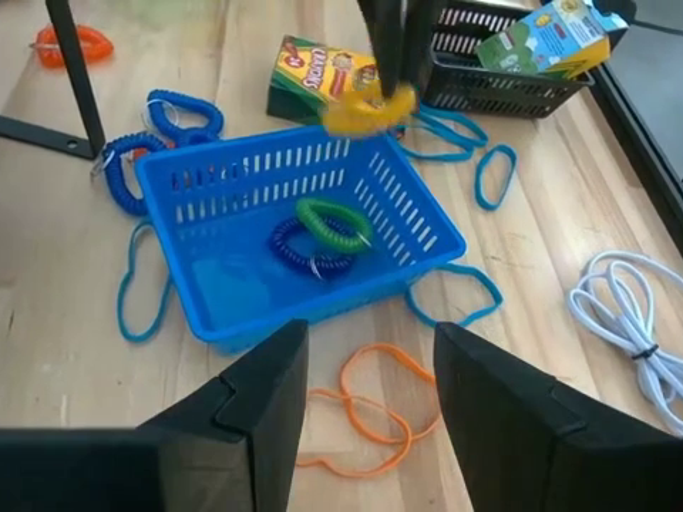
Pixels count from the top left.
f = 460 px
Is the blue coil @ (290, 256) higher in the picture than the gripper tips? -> Yes.
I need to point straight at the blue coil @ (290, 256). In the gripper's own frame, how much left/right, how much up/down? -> Left by 1.5 inches; down by 1.7 inches.
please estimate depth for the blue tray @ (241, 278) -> Approximately 10.9 inches.
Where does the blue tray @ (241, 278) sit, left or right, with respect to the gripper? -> Left.
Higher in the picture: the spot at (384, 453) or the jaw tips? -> The jaw tips.
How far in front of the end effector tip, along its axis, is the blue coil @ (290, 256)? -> Approximately 6.7 inches.
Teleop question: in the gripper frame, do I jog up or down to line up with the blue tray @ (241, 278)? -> Down.
